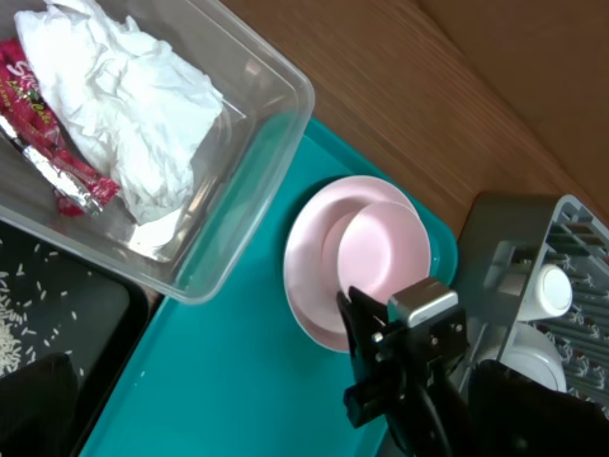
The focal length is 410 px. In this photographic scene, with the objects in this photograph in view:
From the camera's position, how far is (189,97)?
0.34m

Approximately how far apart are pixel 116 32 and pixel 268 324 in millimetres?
287

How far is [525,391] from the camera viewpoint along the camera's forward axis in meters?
0.08

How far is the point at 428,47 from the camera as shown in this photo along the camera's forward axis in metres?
0.50

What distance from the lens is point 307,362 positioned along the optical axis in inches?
17.25

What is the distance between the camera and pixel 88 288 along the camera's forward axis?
1.071 feet

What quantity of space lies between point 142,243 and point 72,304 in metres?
0.07

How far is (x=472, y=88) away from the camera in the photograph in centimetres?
54.1

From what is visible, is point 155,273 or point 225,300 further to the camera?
point 225,300

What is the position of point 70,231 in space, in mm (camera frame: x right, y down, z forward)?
(-180, 2, 303)

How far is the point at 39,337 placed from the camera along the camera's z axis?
311 millimetres

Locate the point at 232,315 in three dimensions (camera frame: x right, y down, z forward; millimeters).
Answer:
(-70, 84, 393)

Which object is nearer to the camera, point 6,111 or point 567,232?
point 6,111

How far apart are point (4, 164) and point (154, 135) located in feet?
0.37

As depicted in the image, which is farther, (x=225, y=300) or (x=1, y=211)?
(x=225, y=300)

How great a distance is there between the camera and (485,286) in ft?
1.60

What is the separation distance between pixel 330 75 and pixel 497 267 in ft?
0.94
